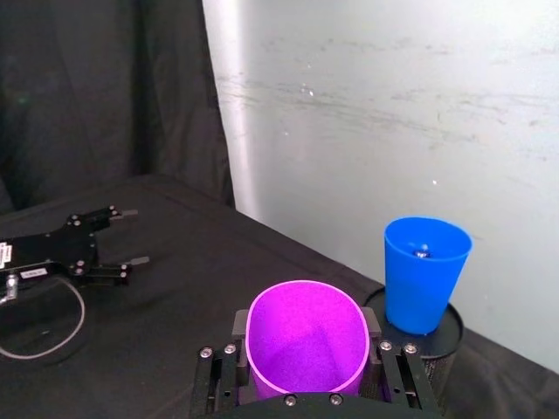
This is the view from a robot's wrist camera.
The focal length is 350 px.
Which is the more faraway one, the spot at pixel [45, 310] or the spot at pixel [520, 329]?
the spot at pixel [520, 329]
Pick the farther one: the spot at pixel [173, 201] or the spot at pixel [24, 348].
the spot at pixel [173, 201]
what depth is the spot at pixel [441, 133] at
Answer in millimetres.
632 millimeters
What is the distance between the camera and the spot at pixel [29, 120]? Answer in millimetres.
699 millimeters
